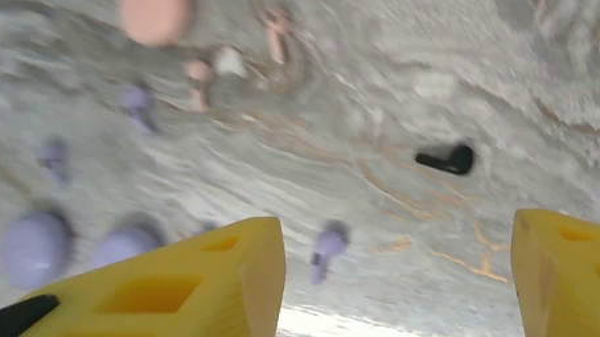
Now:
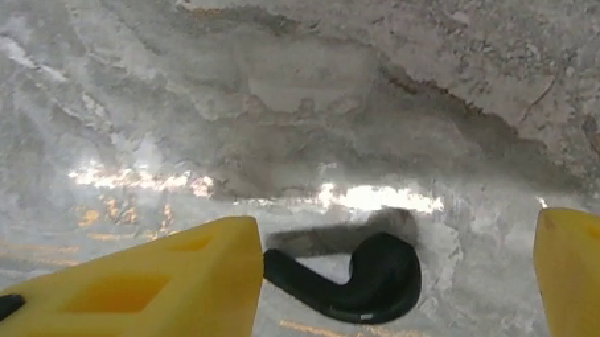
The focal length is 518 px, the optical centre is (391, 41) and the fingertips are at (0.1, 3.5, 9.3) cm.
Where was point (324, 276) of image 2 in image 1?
[438, 160]
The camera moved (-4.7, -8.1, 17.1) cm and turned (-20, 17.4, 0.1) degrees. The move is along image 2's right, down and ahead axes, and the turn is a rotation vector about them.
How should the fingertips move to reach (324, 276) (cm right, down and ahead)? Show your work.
In image 1: (438, 160)
Lens distortion: small
With the camera's turn undone = (438, 160) rotated by (20, -17.4, -0.1) degrees = (278, -24)
Parallax in y = -24 − 276 = -300 px
Pixels from centre = -24 − 41 = -65 px
Depth = (focal length × move down − pixels from centre × move ahead) / parallax = (518 × (-8.1) − (-65) × 17.1) / (-300) = (-4195.8 − (-1111.5)) / (-300) = -3084.3 / (-300) = 10.3 cm
Right of the camera = (x − centre x) × depth / focal length = (324 − 391) × 10.3 / 518 = -1.3 cm
Down from the camera = (y − centre y) × depth / focal length = (276 − 41) × 10.3 / 518 = 4.7 cm
From the fingertips = (right, down, depth) − fingertips = (-1.3, 4.7, 10.3) − (0.1, 3.5, 9.3) = (-1.4, 1.2, 1.0) cm
Between the fingers? maybe
